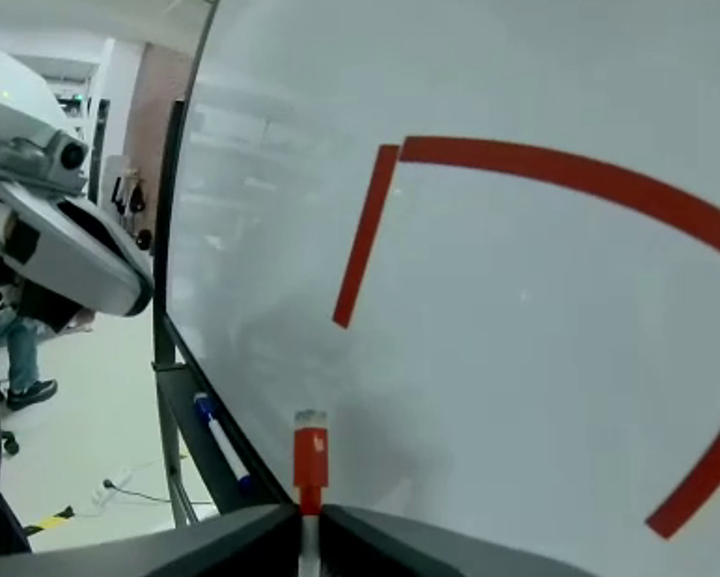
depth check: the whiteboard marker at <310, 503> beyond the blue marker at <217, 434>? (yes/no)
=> No.
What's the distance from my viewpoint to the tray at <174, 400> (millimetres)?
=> Approximately 219 mm.
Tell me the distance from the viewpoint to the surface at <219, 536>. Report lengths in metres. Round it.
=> Approximately 0.05 m.
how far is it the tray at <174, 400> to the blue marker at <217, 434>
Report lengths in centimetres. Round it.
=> Approximately 7 cm.
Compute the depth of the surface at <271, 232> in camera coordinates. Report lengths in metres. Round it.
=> Approximately 0.17 m.
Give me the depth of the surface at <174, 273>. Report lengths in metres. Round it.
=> Approximately 0.33 m.
